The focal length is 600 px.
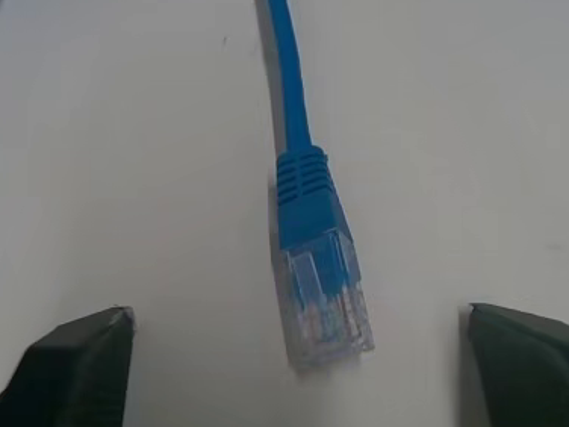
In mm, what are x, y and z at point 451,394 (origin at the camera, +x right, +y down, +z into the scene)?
(27, 29, 95)

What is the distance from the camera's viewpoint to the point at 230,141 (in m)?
0.123

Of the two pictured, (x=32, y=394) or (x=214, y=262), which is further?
(x=214, y=262)

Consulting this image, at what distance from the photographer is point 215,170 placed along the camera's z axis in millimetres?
119

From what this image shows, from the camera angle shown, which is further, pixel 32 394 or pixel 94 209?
pixel 94 209

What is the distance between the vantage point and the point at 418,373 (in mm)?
97

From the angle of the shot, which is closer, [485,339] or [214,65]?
[485,339]

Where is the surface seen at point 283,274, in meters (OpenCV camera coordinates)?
(0.000, 0.011, 0.106)

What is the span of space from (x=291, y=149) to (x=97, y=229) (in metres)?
0.039

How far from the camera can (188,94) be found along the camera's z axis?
13.0cm

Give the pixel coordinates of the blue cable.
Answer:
(310,262)

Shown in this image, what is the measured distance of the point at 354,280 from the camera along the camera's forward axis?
0.097 metres

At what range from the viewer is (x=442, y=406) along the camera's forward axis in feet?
0.308

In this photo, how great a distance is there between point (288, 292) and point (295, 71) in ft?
0.159

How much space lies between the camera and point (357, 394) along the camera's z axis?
9.5 centimetres

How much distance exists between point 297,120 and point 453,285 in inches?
1.70

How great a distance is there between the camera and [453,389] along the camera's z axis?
95 millimetres
